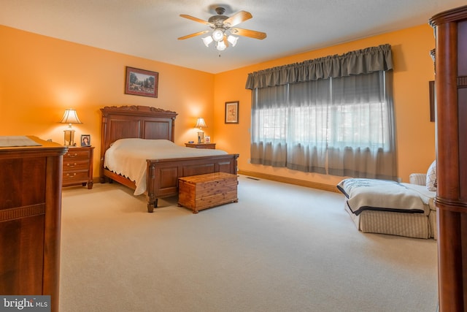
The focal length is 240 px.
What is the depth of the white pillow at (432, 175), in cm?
263.9
